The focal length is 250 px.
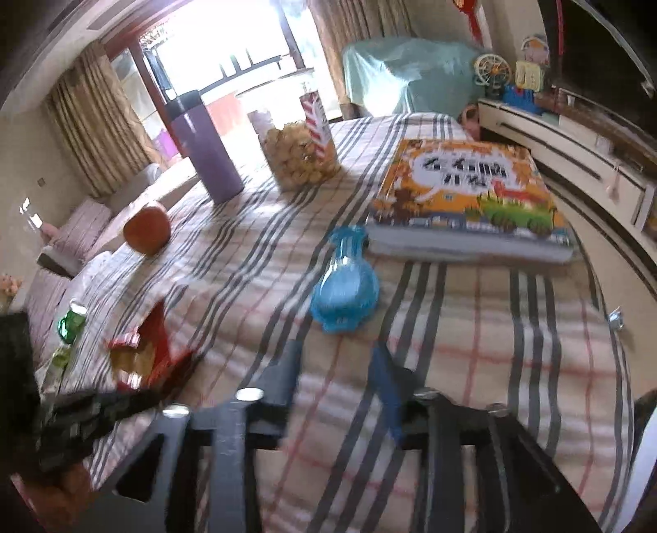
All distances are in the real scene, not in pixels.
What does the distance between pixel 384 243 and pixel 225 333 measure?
0.141 metres

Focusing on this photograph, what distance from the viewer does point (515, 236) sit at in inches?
5.37

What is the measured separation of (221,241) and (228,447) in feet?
0.900

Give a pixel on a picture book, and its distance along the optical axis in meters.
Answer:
[468, 197], 0.172 meters

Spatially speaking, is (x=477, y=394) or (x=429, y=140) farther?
(x=429, y=140)

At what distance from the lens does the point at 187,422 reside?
0.197ft

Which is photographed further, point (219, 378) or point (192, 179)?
point (192, 179)

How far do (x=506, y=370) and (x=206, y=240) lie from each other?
0.339 meters

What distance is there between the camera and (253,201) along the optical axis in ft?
1.071

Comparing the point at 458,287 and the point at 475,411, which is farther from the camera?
the point at 458,287

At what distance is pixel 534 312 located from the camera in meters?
0.116

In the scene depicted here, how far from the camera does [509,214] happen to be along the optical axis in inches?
5.85

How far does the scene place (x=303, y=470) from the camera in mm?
105

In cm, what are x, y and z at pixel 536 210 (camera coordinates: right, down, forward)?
(15.7, -5.5, 14.4)

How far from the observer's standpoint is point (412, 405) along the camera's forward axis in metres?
0.071

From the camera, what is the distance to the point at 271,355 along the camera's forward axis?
0.158 m

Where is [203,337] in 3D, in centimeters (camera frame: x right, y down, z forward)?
(-10.9, 4.7, 18.7)

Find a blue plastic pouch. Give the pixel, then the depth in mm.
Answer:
(345, 291), 143 mm

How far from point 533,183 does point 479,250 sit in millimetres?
105
